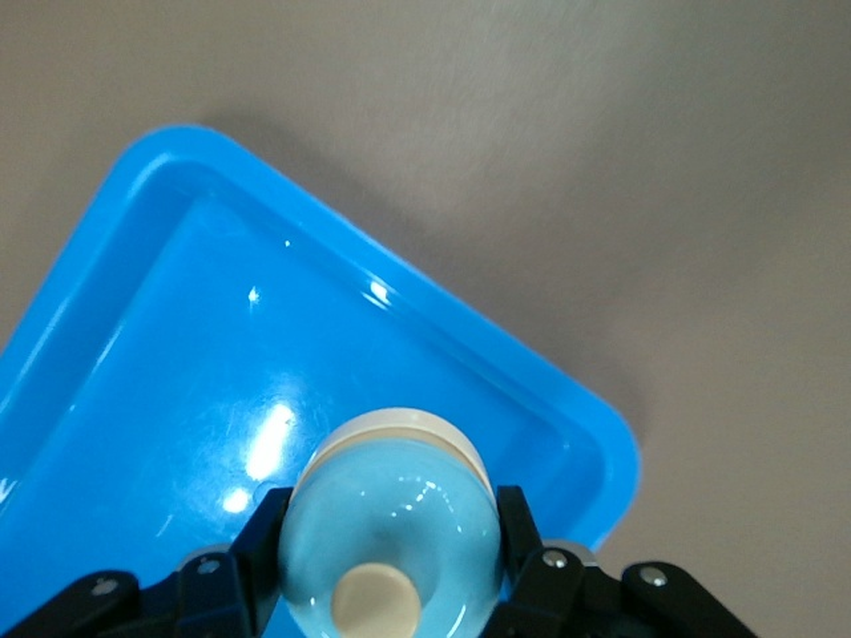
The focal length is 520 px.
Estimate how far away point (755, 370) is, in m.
0.249
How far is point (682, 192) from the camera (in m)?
0.239
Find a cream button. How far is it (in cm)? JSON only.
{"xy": [376, 602], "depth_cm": 11.1}
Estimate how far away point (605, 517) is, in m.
0.225
